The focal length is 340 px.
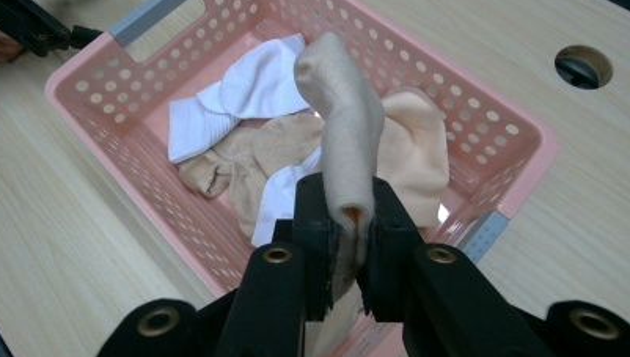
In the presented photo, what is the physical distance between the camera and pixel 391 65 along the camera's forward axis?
26.7cm

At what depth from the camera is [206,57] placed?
12.99 inches

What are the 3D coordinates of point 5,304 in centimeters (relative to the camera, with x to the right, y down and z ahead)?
(-25.5, 10.3, 27.5)

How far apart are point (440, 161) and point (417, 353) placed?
0.687 ft

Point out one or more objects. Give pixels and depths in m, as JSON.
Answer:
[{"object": "beige sock", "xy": [343, 125], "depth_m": 0.095}]

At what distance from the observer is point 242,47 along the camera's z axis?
34.6 cm

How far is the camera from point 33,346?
0.263 metres

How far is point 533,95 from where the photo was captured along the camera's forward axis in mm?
311

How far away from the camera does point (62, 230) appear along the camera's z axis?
29.3 cm

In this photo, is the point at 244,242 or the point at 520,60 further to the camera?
the point at 520,60

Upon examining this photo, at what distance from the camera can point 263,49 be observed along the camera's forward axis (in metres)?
0.318

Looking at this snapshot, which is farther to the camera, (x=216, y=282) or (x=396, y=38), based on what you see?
(x=396, y=38)

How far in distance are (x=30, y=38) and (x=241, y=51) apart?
186 mm

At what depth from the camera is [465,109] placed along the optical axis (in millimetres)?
243

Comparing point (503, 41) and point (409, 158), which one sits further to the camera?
point (503, 41)

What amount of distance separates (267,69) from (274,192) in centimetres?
12.2

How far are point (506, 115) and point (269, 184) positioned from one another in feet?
0.562

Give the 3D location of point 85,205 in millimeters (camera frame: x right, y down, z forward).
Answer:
(-204, 24, 300)
